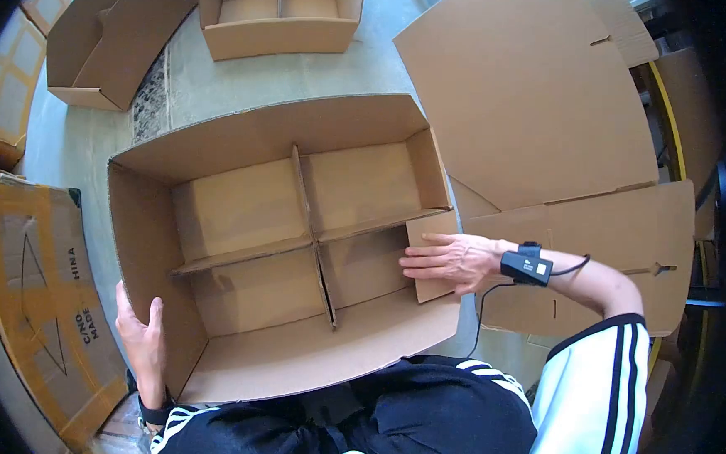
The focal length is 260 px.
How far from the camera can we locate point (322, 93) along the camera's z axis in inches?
19.07

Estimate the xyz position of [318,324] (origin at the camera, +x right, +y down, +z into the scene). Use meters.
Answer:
(-0.076, 0.170, 0.418)

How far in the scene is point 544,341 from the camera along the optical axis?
2.394ft

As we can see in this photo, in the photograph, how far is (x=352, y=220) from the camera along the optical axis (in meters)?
0.47

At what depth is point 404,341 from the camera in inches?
12.94

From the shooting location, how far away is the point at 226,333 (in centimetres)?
40.1

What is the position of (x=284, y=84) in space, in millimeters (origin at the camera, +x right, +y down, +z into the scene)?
(-160, -297, 453)

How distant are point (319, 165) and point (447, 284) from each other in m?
0.31

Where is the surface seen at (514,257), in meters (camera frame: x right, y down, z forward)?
(0.192, 0.040, 0.279)

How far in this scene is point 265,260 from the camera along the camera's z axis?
1.420 feet

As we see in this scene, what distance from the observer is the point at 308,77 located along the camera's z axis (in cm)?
47.2

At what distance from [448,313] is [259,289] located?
0.33 meters

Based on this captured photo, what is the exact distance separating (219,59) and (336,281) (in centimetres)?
54.4

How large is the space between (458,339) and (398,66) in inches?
28.00

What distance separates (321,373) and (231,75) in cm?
57.0

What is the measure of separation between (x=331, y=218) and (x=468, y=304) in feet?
1.38

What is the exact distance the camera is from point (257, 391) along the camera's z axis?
24.4cm

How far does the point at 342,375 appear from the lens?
0.27 m
